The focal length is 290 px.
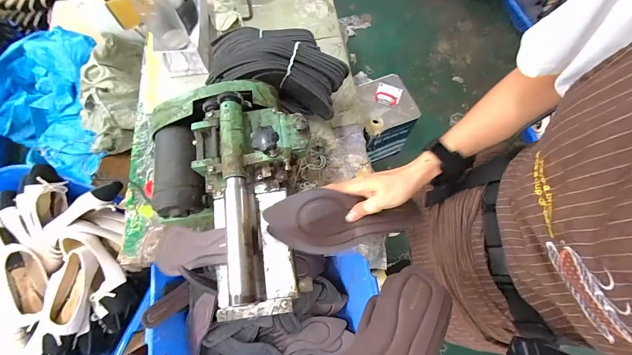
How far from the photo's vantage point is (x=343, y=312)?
873 mm

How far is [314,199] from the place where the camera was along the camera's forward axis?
39.3cm

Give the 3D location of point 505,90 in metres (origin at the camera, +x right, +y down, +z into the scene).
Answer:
(0.246, -0.114, 0.381)

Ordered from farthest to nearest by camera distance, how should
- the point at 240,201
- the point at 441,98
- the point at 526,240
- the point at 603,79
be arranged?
the point at 441,98 > the point at 240,201 > the point at 526,240 > the point at 603,79

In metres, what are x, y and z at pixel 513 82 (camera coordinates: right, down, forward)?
(0.255, -0.123, 0.379)

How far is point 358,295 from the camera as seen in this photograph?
826 mm

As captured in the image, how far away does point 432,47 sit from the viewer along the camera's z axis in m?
1.69

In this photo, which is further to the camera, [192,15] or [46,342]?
[192,15]

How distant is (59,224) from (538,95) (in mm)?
1089

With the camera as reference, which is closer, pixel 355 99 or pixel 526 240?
pixel 526 240

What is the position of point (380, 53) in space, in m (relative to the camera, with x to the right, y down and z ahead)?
(0.370, -0.712, 1.673)

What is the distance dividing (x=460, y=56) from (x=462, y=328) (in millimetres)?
1626

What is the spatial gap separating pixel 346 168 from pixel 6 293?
3.080ft

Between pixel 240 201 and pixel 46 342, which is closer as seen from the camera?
pixel 240 201

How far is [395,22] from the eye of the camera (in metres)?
1.72

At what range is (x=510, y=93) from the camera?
1.238ft

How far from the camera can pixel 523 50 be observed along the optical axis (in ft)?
1.02

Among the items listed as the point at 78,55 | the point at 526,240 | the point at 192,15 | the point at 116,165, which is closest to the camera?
the point at 526,240

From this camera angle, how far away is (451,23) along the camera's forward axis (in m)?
1.68

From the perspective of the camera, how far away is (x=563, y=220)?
0.799 feet

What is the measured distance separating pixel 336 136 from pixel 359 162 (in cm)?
8.9

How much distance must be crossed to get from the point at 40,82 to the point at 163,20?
3.191ft

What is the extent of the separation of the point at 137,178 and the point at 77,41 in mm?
789
